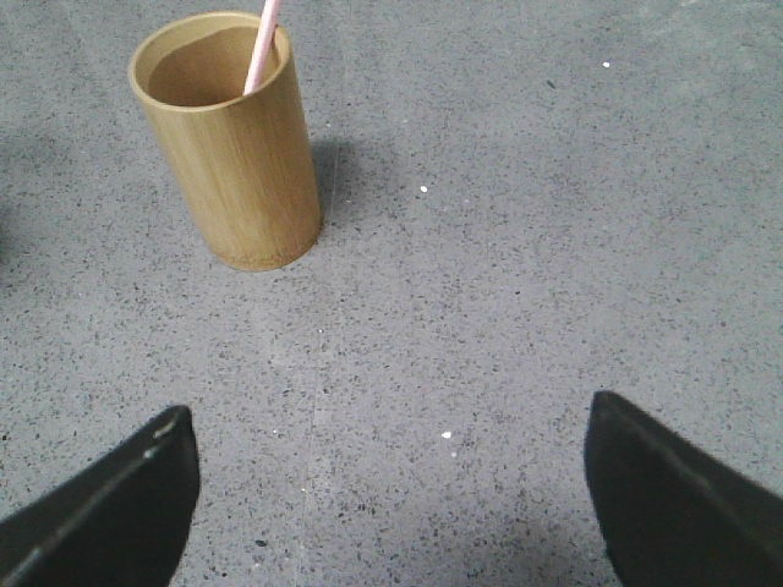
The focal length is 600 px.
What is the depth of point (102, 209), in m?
0.42
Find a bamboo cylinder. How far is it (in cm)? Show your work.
Position in the image: (235, 147)
Edges: (166, 154), (306, 128)
Apparent size = √((306 - 166)² + (154 - 128)²) = 142 px
Actual size ≈ 7.5 cm
Distance from the camera = focal length × actual size / apparent size = 600 × 7.5 / 142 = 31.7 cm
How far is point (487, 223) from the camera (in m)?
0.41
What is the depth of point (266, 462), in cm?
31.4
